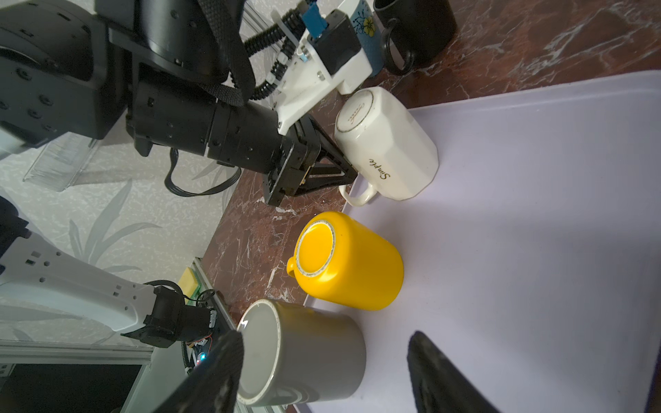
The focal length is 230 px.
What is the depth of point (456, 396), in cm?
6.1
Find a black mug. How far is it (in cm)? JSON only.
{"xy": [418, 22], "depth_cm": 30.8}
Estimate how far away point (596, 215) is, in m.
0.17
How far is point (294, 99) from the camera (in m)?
0.20
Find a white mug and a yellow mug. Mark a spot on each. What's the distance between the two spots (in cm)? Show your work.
White mug: at (384, 142), depth ≈ 22.4 cm
Yellow mug: at (345, 265), depth ≈ 19.5 cm
Difference across the image ≈ 11.2 cm
Depth difference = 22.4 - 19.5 = 2.9 cm
Distance = √(difference across the image² + depth difference²) = √(11.2² + 2.9²) = 11.6 cm
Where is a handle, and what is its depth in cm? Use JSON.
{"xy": [393, 22], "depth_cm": 31.0}
